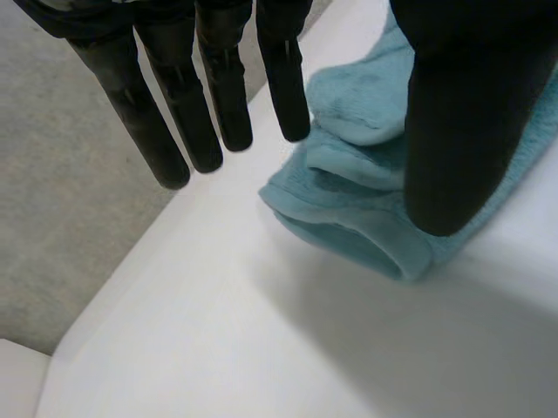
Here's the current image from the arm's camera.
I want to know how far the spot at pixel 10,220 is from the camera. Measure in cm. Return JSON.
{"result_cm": 54.3}

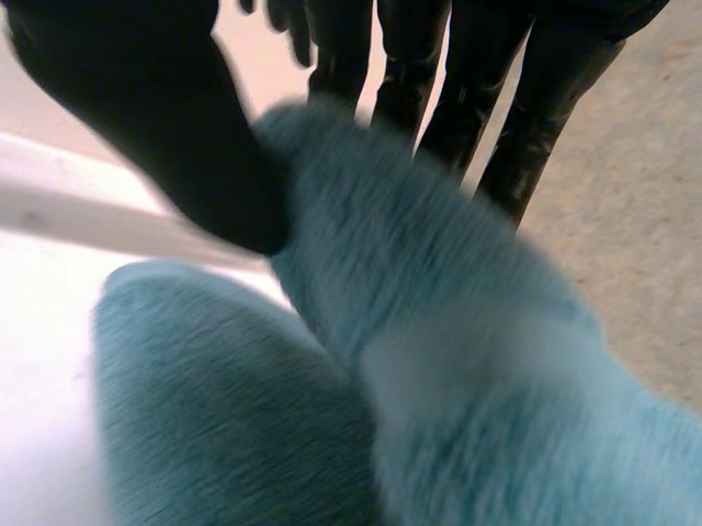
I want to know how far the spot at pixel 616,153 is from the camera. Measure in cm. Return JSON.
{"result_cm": 56.6}

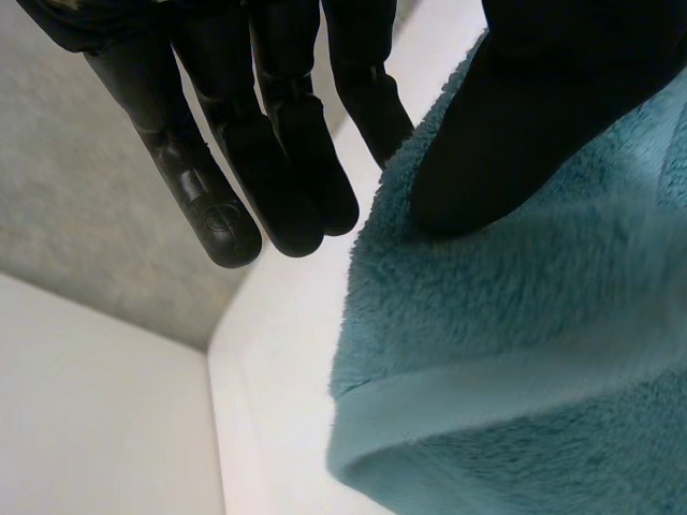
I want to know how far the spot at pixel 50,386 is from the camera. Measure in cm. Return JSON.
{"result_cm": 38.6}

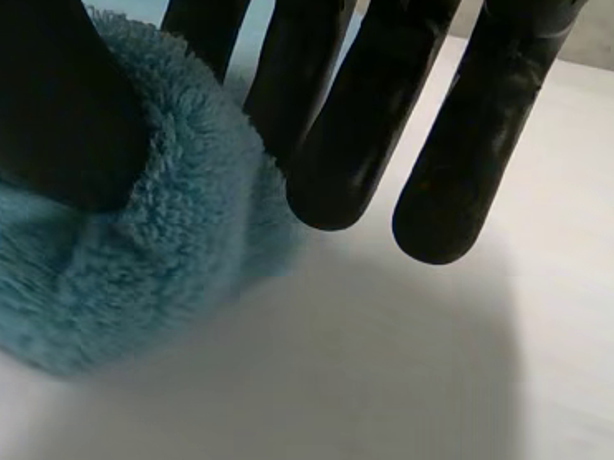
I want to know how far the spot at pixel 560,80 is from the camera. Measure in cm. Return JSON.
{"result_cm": 54.8}

